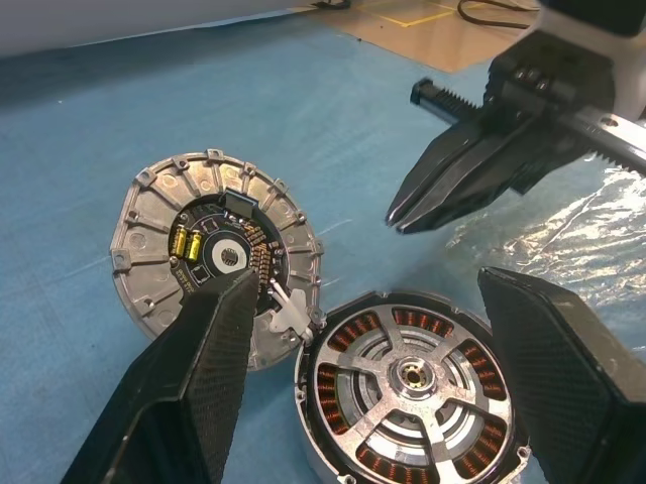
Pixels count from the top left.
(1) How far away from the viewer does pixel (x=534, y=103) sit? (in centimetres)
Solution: That's 15.4 cm.
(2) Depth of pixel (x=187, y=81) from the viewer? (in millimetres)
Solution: It's roughly 444 mm from the lens.
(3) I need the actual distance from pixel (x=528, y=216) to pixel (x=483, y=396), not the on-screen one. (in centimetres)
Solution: It's about 19.0 cm.
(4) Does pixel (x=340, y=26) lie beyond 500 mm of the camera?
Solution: Yep
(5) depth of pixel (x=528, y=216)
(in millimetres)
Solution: The depth is 301 mm.
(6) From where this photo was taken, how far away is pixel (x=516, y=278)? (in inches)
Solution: Around 3.5 in.
